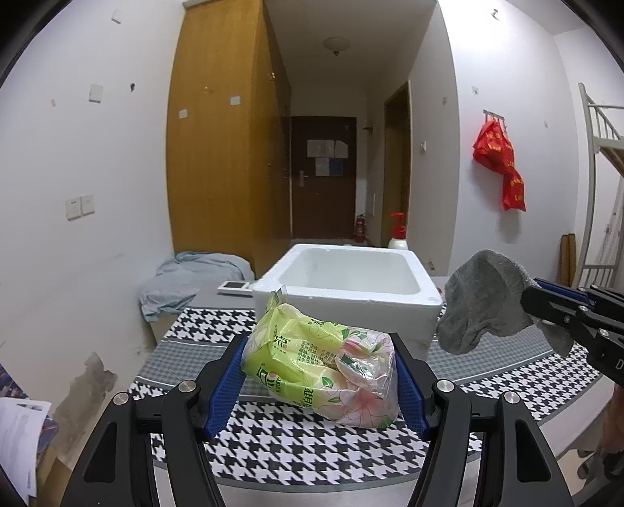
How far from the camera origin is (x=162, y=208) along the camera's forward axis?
1.353 metres

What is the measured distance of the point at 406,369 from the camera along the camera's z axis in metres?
0.084

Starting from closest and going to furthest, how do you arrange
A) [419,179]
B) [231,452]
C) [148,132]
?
[231,452]
[148,132]
[419,179]

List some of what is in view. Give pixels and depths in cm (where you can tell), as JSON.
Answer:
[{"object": "houndstooth table cloth", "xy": [298, 446], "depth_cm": 20.7}, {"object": "blue cloth", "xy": [186, 283], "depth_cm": 118.7}, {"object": "white foam box", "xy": [346, 290]}]

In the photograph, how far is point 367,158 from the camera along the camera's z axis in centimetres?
364.1

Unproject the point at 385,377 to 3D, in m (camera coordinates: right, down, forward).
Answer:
(0.030, 0.049, 0.087)

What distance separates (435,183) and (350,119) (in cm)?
256.9

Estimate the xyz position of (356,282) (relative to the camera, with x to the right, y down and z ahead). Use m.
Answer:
(0.066, 0.043, 0.362)

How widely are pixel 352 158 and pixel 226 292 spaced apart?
3.667 m

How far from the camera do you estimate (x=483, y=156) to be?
114.9 cm

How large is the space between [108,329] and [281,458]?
1125mm

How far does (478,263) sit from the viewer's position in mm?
155

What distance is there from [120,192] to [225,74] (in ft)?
3.110

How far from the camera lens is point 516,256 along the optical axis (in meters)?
1.397

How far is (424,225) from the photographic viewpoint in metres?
1.826

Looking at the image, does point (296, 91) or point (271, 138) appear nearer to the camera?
point (271, 138)

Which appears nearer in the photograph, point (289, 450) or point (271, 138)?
point (289, 450)

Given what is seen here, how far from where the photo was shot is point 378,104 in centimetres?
280.7
